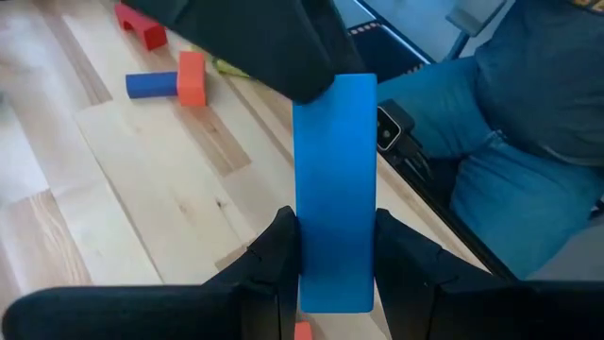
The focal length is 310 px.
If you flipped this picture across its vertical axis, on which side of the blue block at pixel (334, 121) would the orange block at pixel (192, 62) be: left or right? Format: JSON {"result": "right"}
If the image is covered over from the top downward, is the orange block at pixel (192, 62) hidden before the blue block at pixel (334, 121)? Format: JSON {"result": "yes"}
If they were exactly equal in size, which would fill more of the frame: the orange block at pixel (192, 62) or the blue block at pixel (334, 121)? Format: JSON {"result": "the blue block"}
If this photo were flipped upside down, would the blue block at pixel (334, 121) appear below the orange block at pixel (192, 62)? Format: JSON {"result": "no"}
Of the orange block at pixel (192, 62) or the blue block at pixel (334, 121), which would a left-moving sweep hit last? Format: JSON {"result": "the orange block"}
